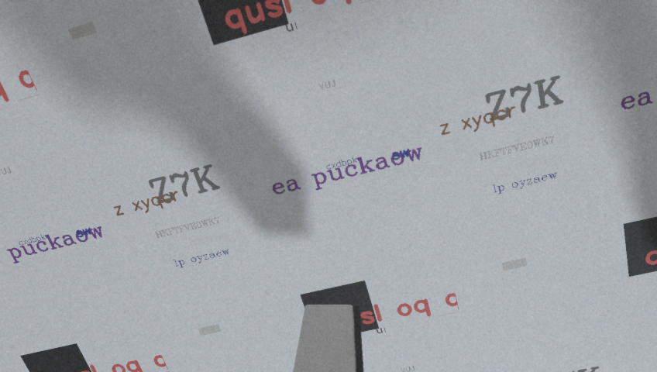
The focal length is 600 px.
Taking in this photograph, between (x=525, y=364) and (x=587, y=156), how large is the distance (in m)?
0.053

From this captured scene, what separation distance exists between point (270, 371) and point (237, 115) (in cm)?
6.5

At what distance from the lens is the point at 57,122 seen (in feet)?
0.406

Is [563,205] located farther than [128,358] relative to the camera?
No

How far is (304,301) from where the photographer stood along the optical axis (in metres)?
0.138

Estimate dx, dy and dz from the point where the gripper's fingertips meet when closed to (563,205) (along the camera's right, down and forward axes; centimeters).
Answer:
(0.9, -2.4, 1.2)

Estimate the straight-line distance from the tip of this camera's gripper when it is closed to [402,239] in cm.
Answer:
3.4

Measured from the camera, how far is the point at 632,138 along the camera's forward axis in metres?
0.120

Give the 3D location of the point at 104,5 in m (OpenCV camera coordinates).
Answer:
(-0.042, -0.034, 0.114)

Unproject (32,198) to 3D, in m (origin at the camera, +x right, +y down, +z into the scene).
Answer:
(-0.065, 0.003, 0.131)

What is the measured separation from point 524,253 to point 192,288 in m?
0.075

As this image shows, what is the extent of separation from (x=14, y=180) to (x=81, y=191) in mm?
15

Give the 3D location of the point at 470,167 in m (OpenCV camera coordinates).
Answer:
(0.029, -0.004, 0.124)

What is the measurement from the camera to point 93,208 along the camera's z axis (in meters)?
0.131

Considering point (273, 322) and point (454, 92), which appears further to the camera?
point (273, 322)

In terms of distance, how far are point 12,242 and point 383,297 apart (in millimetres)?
85

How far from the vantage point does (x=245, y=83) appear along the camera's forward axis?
119 millimetres

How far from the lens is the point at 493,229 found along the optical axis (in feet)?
0.425

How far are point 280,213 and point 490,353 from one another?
0.060m

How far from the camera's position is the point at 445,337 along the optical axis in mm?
141

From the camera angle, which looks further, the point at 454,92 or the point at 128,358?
the point at 128,358

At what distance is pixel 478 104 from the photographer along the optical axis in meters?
0.119

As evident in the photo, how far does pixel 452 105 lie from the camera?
4.69 inches
